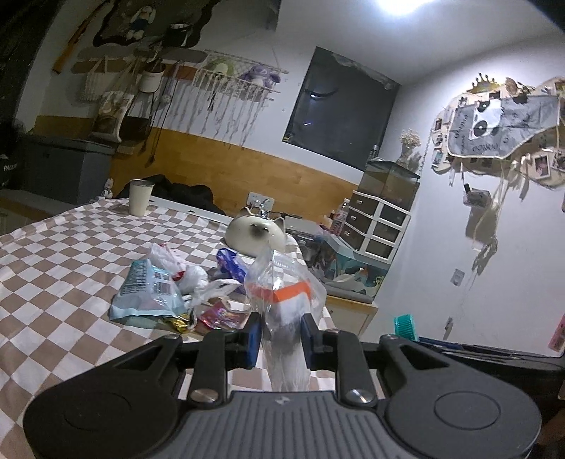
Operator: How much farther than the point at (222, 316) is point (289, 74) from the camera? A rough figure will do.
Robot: Something like 108 cm.
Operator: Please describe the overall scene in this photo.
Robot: The photo shows an indoor room in which a black gripper holds a translucent bag with an orange-red band above a table covered with a brown and white checkered cloth. Several packets and crumpled wrappers lie in a pile on the table, and a cup stands farther back. Various items hang on the walls, and a small drawer unit stands in the background.
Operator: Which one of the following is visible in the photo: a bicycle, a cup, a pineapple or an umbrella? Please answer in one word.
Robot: Cup
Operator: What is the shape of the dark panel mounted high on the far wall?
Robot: The dark panel is rectangular.
